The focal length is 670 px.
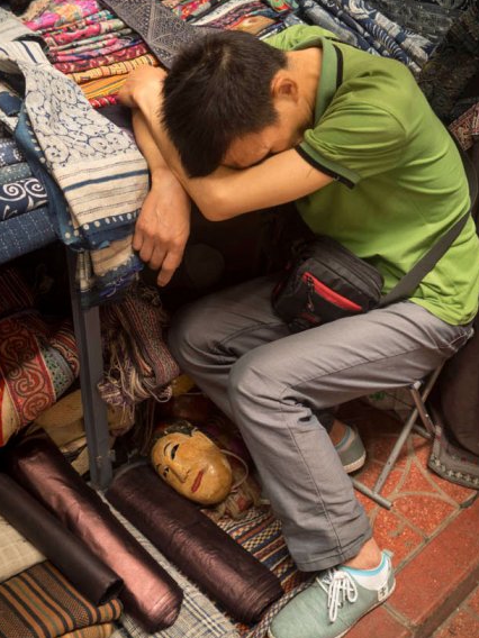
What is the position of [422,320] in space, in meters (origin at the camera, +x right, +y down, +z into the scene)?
(0.41, 0.00, 1.50)

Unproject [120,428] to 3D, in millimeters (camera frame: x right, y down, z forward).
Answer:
(-307, 283, 1739)

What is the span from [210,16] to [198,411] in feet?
3.49

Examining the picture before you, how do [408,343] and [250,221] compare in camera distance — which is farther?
[250,221]

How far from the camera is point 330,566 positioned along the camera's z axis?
150 cm

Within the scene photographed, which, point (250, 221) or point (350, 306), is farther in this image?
point (250, 221)

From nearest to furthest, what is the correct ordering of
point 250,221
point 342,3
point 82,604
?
point 82,604, point 342,3, point 250,221

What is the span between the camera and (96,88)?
1434mm

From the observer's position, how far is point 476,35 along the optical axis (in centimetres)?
159

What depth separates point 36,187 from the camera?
1.14 metres

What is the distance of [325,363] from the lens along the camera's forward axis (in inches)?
56.9

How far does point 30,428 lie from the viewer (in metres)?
1.67

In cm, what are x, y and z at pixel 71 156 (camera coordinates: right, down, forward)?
(-28, -27, 112)

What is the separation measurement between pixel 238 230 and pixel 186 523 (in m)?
0.85

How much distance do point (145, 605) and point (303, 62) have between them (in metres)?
1.18

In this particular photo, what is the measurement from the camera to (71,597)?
140 centimetres

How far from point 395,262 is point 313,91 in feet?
1.42

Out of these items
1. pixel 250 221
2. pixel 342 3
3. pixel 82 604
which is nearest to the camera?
pixel 82 604

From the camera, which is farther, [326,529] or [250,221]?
[250,221]

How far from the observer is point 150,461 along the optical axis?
1.80 meters

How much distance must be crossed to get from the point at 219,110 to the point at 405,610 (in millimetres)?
1213

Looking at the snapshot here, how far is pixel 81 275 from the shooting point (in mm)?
1268

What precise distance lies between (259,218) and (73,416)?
2.54 ft
